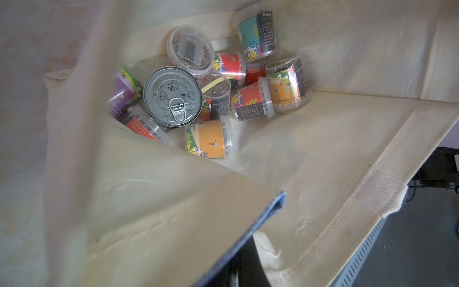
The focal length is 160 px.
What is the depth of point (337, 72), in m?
0.243
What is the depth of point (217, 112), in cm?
27.4
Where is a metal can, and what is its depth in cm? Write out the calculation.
Position in the image: (172, 95)
Edges: (146, 107), (198, 86)
Apparent size = √((198 - 146)² + (107 - 86)²) = 56 px
Physical size ≈ 7.2 cm
Depth = focal length × physical size / apparent size = 160 × 7.2 / 56 = 20.6 cm
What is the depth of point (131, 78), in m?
0.214
